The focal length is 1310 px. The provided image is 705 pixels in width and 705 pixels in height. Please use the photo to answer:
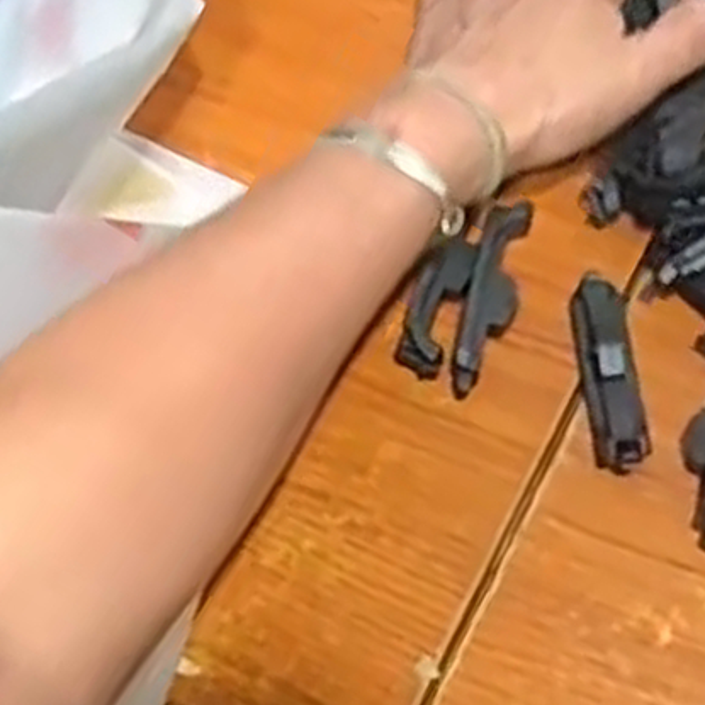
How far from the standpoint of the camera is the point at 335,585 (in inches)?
16.75

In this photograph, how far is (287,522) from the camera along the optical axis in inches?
17.22

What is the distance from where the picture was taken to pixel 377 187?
40.1 cm

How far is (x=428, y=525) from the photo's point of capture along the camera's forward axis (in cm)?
43.0

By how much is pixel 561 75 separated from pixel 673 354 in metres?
0.103

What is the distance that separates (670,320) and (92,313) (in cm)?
20.2

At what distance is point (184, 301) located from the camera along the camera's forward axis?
1.194 feet

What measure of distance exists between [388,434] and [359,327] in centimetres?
6.5

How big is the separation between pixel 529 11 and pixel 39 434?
0.232 meters

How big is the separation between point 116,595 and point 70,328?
0.071m

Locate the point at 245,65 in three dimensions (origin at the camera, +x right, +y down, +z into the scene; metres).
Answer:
(-0.043, -0.118, 0.544)

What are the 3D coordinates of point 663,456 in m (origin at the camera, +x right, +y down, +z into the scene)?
(0.102, 0.034, 0.423)

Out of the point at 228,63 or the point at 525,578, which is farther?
the point at 228,63

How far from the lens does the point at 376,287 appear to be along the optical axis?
0.398 metres

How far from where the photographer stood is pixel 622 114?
44.8 cm

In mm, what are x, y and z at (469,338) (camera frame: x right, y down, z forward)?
(41, -5, 448)

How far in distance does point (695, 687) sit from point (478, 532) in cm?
8.4

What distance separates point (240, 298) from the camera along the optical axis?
370mm

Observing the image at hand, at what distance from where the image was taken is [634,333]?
44.5cm

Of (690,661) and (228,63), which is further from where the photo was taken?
(228,63)
